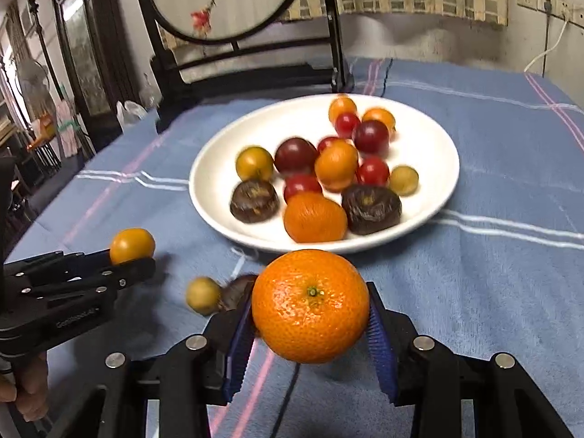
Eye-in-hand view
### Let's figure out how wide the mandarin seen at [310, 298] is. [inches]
1.7

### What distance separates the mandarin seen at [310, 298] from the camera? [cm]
9.1

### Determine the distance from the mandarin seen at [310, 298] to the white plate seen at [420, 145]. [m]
0.235

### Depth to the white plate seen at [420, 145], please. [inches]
10.6

